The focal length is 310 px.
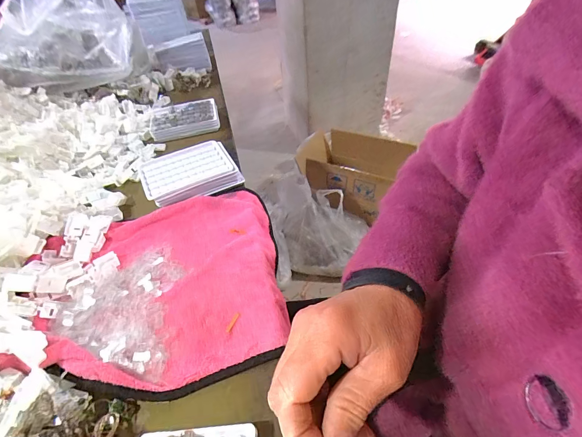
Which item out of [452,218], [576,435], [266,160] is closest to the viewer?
[576,435]

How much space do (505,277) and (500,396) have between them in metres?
0.08

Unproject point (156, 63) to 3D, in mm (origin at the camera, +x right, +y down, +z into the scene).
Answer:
(-328, -377, 758)

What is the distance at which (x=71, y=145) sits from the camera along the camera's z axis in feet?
1.75

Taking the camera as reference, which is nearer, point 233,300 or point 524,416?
point 524,416

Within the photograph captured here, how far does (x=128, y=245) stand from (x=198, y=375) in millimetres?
205

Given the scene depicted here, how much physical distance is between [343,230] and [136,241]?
86.0cm

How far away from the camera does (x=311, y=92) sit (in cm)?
184.9

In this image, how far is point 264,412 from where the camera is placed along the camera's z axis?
0.27m

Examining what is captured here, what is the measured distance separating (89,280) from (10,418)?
15.1cm

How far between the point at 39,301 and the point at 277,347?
26.9cm

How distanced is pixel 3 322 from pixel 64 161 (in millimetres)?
303

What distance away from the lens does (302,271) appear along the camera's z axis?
3.830 ft

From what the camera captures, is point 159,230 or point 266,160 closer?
point 159,230

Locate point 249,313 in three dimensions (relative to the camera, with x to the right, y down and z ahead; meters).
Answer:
(-0.045, 0.102, 0.334)

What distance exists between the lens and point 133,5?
64.6 centimetres

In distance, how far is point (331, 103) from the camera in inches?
71.60

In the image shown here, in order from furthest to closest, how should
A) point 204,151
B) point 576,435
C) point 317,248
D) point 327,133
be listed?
1. point 327,133
2. point 317,248
3. point 204,151
4. point 576,435

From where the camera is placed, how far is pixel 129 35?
57.7cm

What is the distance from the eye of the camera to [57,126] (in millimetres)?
537

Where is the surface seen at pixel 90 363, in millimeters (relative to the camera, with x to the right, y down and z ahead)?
(-187, 135, 289)

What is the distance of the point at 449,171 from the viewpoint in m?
0.31

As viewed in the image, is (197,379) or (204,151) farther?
(204,151)
